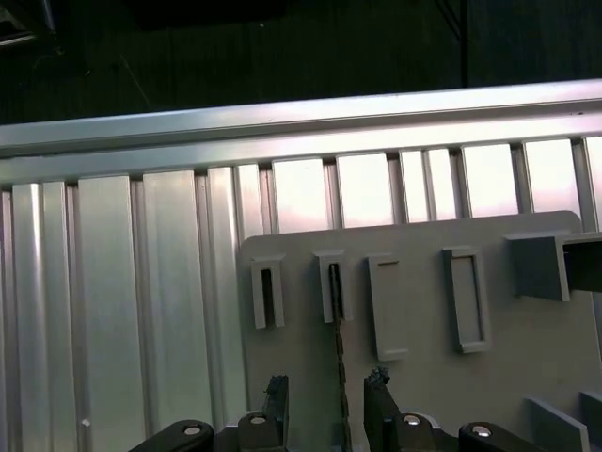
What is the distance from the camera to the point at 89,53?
105.0 cm

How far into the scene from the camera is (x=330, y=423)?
8.40 inches

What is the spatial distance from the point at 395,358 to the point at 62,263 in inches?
7.93

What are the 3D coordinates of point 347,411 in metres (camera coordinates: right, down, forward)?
(0.027, 0.102, 0.209)

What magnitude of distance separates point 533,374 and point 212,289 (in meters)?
0.196

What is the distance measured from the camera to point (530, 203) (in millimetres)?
232

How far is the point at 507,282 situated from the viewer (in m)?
0.220

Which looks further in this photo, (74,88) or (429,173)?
(74,88)

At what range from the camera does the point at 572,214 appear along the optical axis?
22.6cm

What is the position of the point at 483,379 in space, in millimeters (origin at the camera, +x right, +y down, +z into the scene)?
(108, 87, 216)

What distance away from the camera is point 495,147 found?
0.233m

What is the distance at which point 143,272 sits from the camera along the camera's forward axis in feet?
0.728

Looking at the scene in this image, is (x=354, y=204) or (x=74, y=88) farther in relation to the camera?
(x=74, y=88)

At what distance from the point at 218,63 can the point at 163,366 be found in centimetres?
101.8

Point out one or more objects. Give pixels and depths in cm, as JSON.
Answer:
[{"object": "grey holder plate", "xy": [423, 378], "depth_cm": 21.6}]

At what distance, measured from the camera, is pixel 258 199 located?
227mm

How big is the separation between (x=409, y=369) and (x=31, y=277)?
0.229 metres

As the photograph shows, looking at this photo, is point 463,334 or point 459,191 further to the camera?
point 459,191
